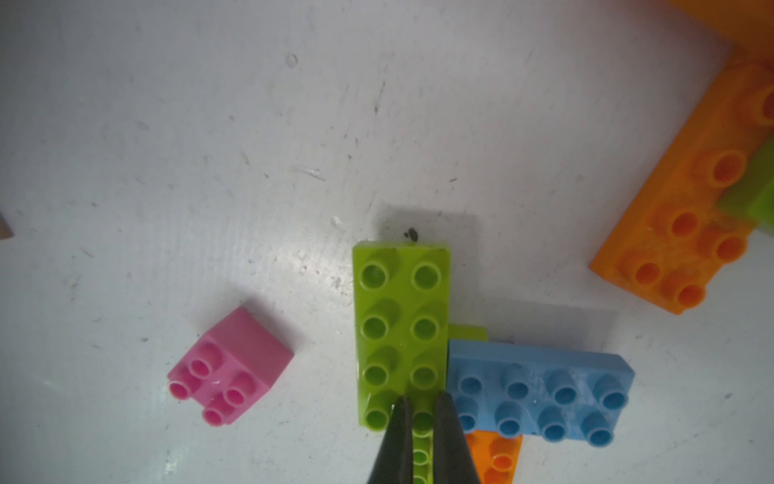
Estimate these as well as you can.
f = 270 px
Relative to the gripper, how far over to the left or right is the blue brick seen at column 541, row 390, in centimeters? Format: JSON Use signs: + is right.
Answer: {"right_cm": 4.5}
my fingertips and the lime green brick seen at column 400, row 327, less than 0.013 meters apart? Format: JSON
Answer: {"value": false}
